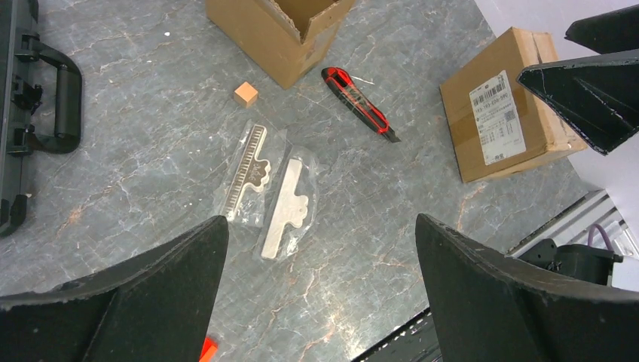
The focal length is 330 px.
If the box near [511, 135] were slid sideways to the nearer side edge of the photo, which edge would it reach, left or right?
Answer:
right
Of two statements, 'the box near [511, 135] is left of the centre' and 'the box near [511, 135] is right of the centre', which is true, the first or the second?
Answer:
the second
